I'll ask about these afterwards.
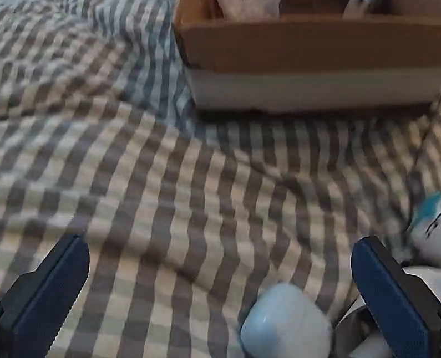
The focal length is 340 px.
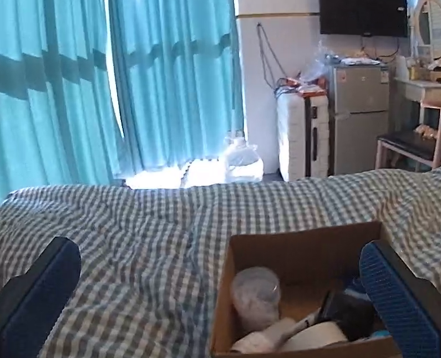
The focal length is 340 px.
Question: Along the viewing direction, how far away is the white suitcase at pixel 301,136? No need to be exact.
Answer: 2073 mm

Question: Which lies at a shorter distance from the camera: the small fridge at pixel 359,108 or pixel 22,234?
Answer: pixel 22,234

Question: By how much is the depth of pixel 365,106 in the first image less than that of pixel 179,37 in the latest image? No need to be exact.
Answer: 2026 mm

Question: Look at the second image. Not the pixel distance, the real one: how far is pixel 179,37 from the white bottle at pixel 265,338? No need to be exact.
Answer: 2297 mm

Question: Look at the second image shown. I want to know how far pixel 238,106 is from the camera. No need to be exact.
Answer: 2500 mm

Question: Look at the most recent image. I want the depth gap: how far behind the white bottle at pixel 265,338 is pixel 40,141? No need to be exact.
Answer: 950 mm

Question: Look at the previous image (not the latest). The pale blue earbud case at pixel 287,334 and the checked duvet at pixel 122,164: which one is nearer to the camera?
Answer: the pale blue earbud case

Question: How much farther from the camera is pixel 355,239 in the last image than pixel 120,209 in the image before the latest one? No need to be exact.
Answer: 288 mm

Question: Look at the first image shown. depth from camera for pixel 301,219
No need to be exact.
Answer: 218 mm

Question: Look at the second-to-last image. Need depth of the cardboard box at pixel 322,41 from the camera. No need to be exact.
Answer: 207 mm

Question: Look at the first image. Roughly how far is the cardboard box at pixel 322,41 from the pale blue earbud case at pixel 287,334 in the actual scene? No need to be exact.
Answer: 179 mm

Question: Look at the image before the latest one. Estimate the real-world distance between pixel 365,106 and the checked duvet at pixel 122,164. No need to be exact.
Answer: 199 mm

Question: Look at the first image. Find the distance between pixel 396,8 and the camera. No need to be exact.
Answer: 304 mm

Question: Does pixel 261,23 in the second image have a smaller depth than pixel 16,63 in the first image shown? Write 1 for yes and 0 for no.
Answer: 0

